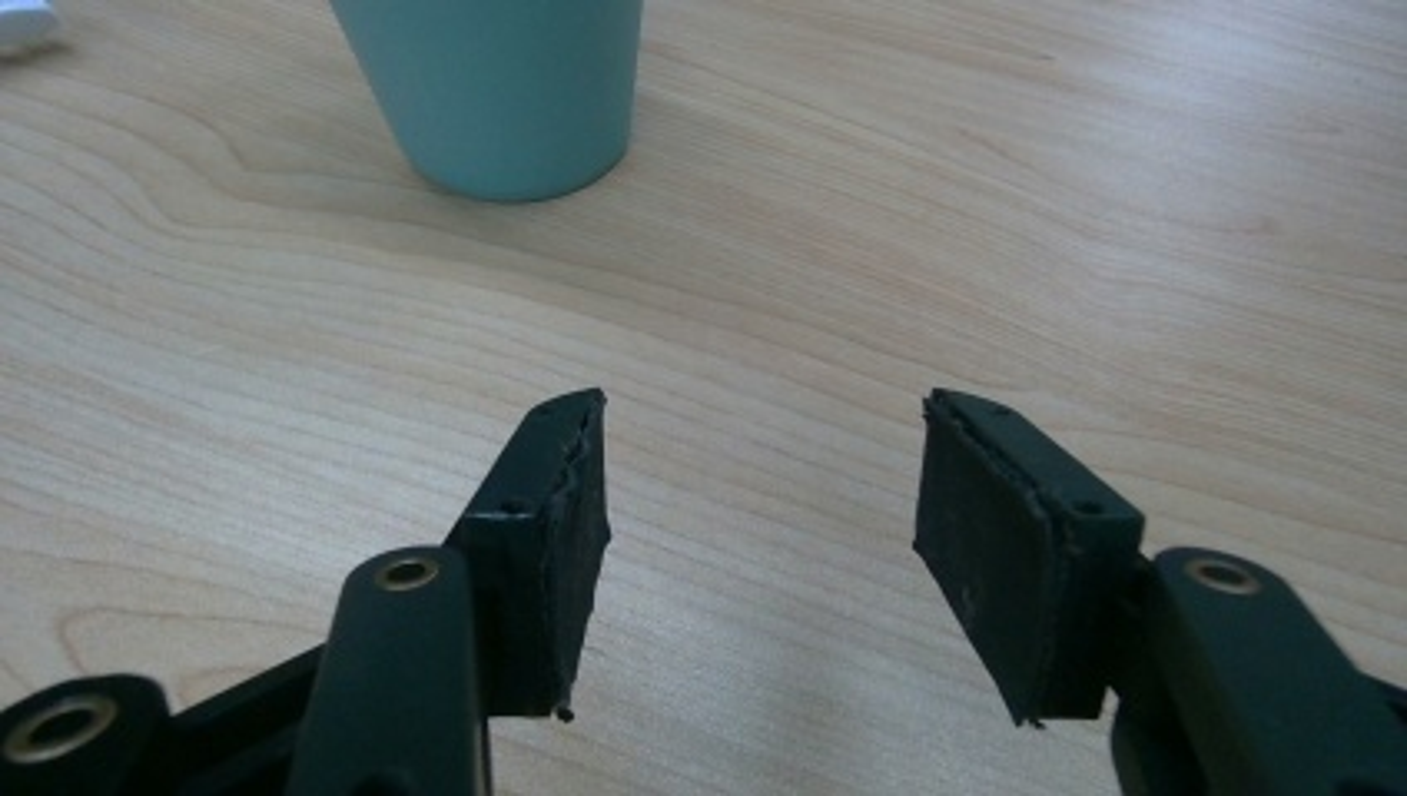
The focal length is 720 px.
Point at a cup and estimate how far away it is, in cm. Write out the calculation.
Location: (499, 74)
Opposite edges: (379, 101), (632, 101)
Span in pixels = 632 − 379 = 253 px
Physical span ≈ 6.4 cm
Distance = focal length × physical span / span in pixels = 720 × 6.4 / 253 = 18.2 cm
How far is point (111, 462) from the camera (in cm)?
15.4
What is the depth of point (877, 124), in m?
0.232
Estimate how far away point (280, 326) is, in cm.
17.6
